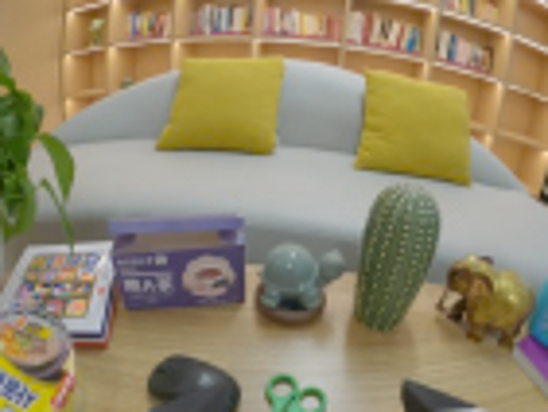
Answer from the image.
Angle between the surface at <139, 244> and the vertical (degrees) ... 15
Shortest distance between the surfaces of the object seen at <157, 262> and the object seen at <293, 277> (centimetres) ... 3
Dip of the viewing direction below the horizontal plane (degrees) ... 28
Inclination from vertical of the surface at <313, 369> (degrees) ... 90
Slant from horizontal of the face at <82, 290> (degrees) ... 1
